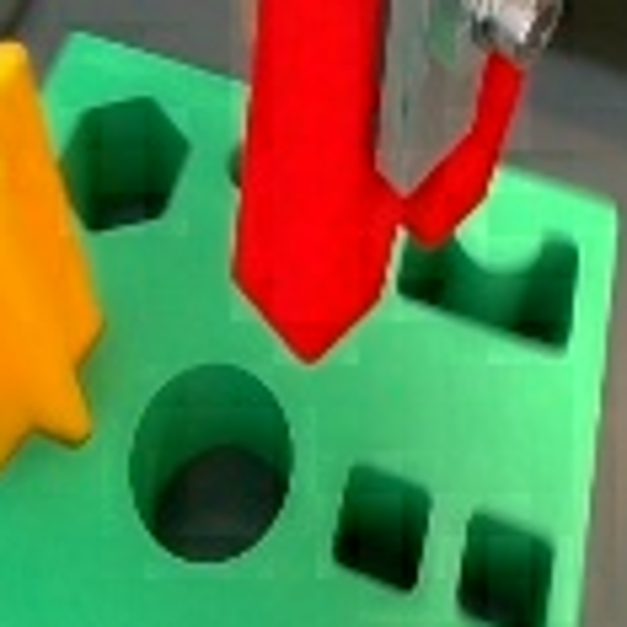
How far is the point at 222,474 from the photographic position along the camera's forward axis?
32.2 cm

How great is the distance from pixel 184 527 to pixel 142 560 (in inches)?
2.05

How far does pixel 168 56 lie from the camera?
0.414 m

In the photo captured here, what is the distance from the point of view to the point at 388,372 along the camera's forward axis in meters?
0.289

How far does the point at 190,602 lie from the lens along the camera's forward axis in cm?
25.7

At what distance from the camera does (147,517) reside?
0.981ft

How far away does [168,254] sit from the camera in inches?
12.08

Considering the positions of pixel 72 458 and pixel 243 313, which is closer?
pixel 72 458

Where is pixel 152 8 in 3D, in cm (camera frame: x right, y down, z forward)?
(-8.3, -11.9, 42.7)

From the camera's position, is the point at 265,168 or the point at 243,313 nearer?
the point at 265,168

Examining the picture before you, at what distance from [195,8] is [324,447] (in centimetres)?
22.3

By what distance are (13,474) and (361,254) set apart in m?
0.166

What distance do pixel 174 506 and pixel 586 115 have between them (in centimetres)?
23.8

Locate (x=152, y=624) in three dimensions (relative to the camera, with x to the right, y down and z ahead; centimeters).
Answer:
(-4.8, 6.9, 25.4)

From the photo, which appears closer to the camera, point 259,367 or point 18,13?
point 259,367

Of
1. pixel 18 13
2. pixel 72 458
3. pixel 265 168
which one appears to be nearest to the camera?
pixel 265 168

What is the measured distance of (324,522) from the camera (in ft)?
0.876

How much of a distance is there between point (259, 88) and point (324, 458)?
0.503ft

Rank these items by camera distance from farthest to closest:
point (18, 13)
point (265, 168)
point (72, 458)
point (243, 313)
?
1. point (18, 13)
2. point (243, 313)
3. point (72, 458)
4. point (265, 168)

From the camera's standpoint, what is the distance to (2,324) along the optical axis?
0.769 feet

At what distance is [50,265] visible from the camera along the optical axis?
250mm

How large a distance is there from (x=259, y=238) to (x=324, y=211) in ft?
0.050

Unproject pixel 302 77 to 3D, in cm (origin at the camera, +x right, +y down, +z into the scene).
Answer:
(-0.2, -2.8, 12.9)
